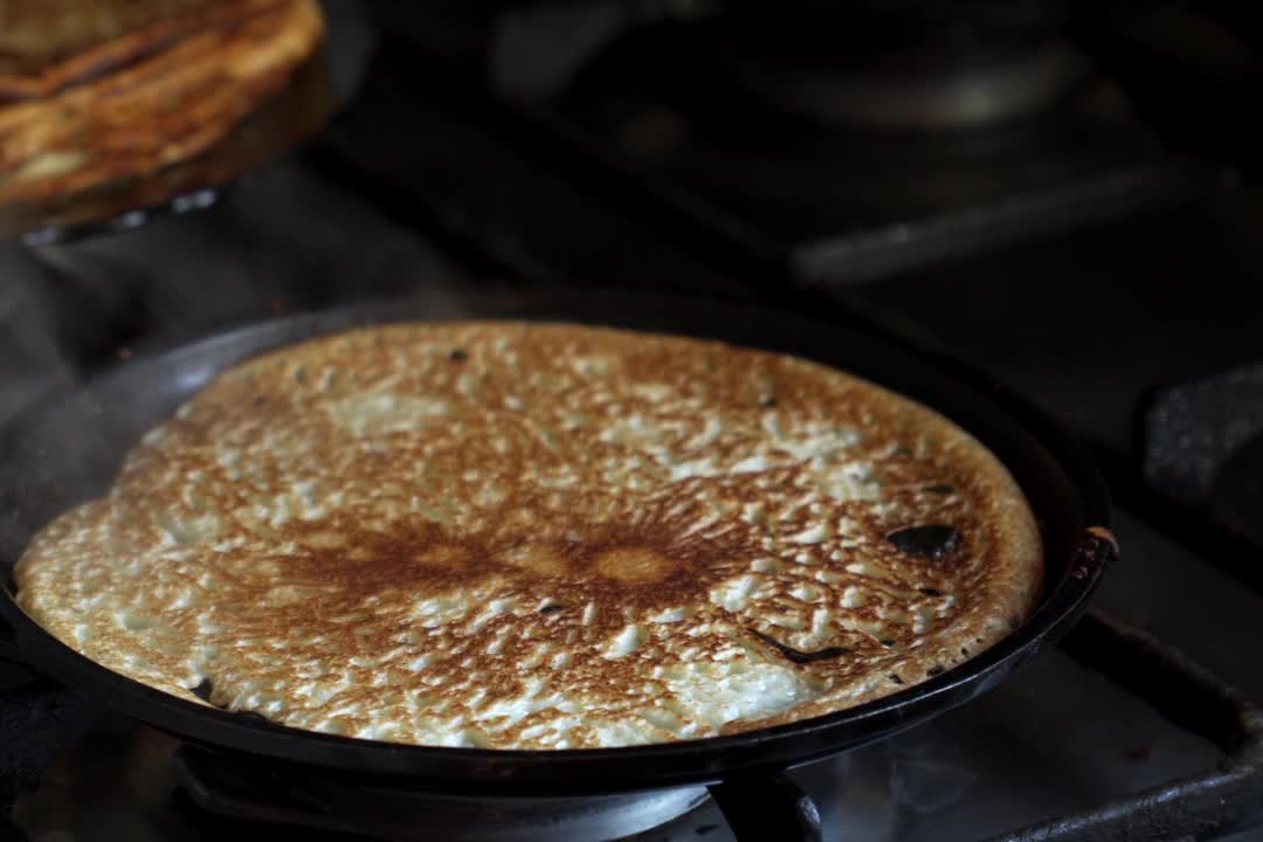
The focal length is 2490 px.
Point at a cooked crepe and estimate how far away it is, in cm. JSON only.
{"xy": [540, 539], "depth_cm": 51.7}
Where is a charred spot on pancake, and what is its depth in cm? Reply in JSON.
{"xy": [796, 651], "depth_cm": 47.7}
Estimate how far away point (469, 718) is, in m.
0.46
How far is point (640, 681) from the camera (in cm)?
46.8
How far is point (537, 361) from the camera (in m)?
0.59
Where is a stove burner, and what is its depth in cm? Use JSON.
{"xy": [419, 809], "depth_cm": 47.2}
